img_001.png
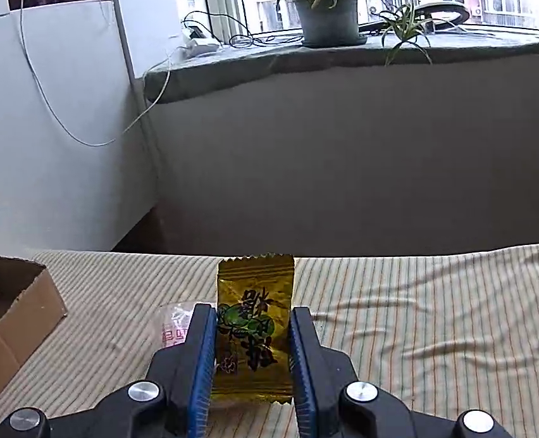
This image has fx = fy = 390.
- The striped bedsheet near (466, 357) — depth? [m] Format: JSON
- {"estimate_m": 0.283}
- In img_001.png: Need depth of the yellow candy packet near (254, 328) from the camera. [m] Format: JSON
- {"estimate_m": 0.114}
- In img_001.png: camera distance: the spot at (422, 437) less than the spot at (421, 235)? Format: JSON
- {"estimate": true}
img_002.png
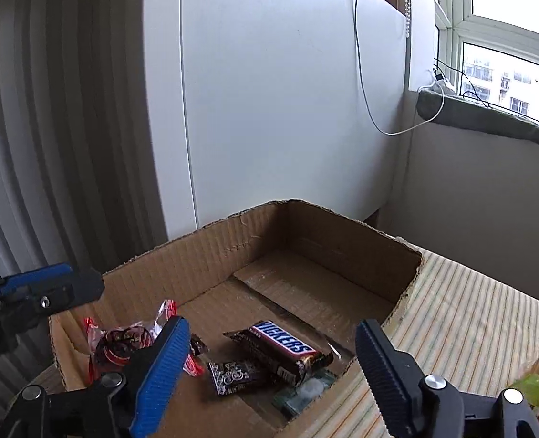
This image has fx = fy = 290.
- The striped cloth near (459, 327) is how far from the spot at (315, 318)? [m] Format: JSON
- {"estimate_m": 0.143}
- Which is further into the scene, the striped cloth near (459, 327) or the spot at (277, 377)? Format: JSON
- {"estimate": "striped cloth near (459, 327)"}
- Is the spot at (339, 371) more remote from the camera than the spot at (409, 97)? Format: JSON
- {"estimate": false}
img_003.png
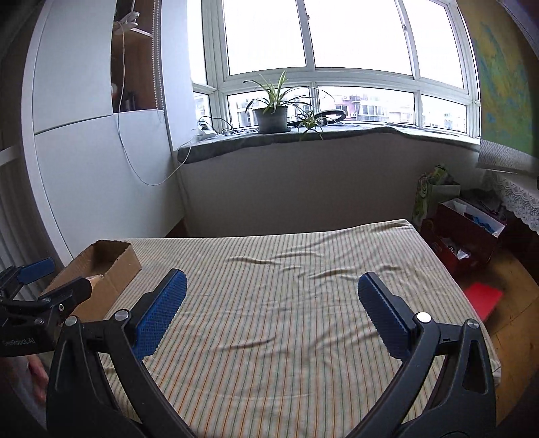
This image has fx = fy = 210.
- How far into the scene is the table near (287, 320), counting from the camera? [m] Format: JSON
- {"estimate_m": 0.267}
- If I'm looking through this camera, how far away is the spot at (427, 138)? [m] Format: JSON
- {"estimate_m": 0.655}
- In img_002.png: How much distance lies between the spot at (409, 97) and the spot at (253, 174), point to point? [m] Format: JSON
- {"estimate_m": 0.536}
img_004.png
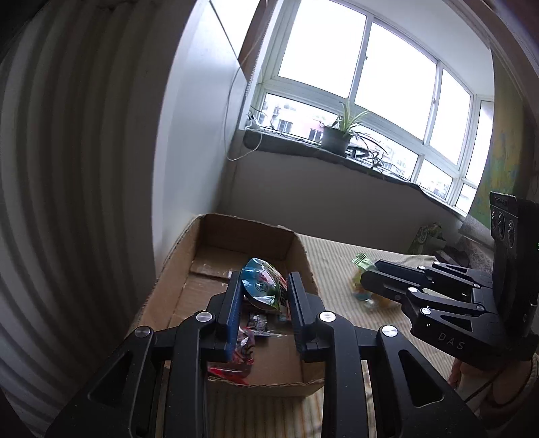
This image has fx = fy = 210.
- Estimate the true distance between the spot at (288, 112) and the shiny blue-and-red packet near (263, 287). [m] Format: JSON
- {"estimate_m": 1.590}
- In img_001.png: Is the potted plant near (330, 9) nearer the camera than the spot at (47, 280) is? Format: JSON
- {"estimate": false}
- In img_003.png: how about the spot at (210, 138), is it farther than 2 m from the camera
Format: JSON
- {"estimate": false}
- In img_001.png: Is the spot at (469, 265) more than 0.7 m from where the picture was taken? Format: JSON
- {"estimate": false}
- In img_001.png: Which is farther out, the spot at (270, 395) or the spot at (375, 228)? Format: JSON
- {"estimate": "spot at (375, 228)"}
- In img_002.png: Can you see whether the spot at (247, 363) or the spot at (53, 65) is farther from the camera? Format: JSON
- {"estimate": "spot at (53, 65)"}
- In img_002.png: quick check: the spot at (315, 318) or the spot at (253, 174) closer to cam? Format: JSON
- {"estimate": "spot at (315, 318)"}
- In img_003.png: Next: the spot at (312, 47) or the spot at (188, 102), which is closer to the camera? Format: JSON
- {"estimate": "spot at (188, 102)"}
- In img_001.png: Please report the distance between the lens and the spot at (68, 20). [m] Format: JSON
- {"estimate_m": 0.610}
